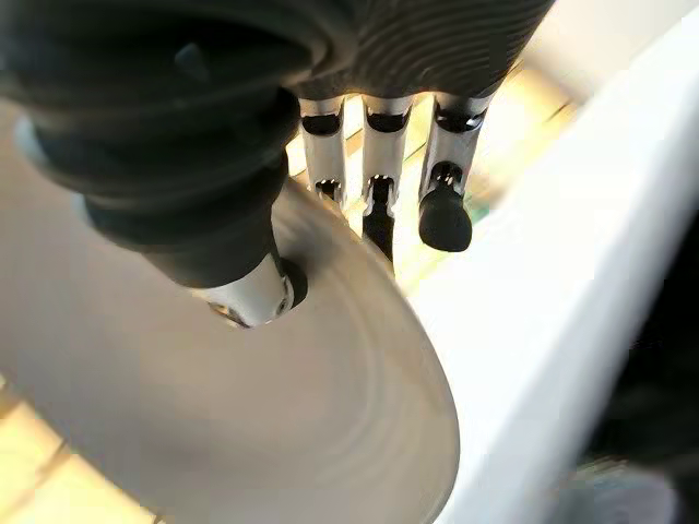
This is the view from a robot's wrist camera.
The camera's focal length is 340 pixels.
1. Depth estimate for the point at (380, 367), please. Tell me briefly.
In camera coordinates, the point at (380, 367) has a depth of 16.4 cm.
2. Estimate how far from the lens the point at (99, 309) is. Tell me briefly.
The camera sees the point at (99, 309) at a depth of 18.8 cm.
3. Is the point at (379, 341) in excess of 9 cm from the lens?
yes
